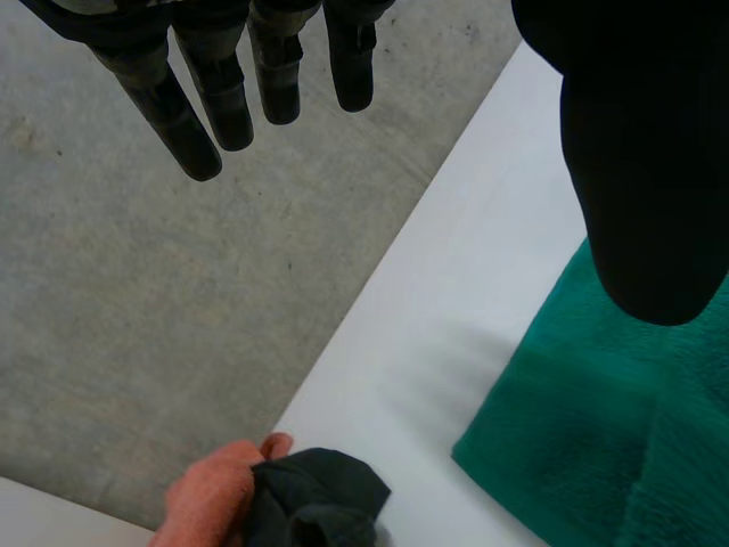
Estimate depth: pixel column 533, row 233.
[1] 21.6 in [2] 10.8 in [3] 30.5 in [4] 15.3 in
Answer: [4]
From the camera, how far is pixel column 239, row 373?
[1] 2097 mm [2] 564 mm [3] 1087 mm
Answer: [2]
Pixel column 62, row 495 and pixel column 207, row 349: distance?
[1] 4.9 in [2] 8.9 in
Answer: [2]
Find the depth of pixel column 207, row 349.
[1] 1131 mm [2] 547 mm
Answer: [2]
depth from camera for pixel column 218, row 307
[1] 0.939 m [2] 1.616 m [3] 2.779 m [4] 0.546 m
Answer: [4]
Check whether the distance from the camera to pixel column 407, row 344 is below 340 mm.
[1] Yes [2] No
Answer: [2]
